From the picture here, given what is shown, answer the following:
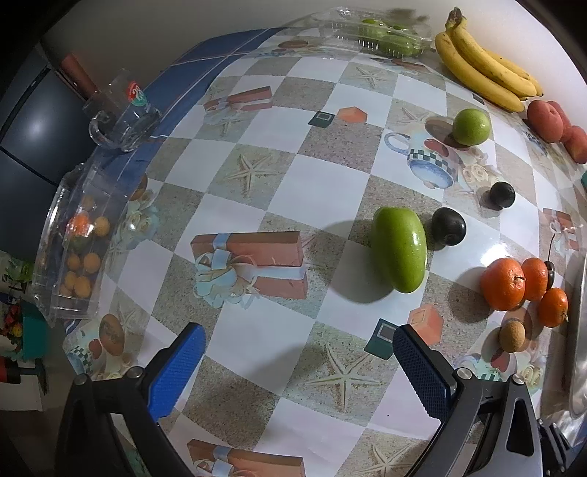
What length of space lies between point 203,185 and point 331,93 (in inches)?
6.84

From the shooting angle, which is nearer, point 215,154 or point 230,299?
point 230,299

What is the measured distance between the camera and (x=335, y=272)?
157 mm

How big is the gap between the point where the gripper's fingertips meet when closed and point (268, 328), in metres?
0.03

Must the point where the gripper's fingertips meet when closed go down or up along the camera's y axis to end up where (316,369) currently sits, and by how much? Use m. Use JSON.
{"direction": "down", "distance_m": 0.042}

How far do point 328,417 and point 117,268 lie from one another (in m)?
0.25

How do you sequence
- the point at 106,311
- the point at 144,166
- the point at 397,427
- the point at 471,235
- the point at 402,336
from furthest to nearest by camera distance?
the point at 144,166, the point at 106,311, the point at 471,235, the point at 397,427, the point at 402,336

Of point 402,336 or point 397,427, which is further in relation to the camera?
point 397,427

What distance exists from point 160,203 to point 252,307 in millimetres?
150

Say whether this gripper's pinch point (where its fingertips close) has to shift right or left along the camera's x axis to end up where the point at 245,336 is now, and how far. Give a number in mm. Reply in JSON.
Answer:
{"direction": "left", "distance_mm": 38}

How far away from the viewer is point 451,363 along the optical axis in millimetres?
125

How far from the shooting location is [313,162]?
0.18 m

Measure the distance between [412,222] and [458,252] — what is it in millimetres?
65

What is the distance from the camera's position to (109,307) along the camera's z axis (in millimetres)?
181

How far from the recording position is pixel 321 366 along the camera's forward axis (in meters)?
0.14

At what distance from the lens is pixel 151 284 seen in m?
0.18

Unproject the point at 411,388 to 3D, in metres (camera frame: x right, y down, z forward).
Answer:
(0.082, 0.093, 0.126)

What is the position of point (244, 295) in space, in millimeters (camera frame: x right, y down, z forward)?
(-39, 28, 162)

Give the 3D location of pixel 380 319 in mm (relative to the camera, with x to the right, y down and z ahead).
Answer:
(57, 42, 143)

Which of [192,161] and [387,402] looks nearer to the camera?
[387,402]

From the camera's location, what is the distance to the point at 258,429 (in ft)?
0.44

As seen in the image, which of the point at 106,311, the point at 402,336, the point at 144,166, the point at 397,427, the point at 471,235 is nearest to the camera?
the point at 402,336

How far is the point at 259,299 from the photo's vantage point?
0.524ft

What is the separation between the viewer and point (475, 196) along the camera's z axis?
0.502 feet

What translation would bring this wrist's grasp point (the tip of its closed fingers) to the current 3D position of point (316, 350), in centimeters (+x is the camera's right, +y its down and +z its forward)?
(1.4, 2.8, 1.4)

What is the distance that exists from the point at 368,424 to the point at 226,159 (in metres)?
0.26

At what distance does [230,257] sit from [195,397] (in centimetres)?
12.2
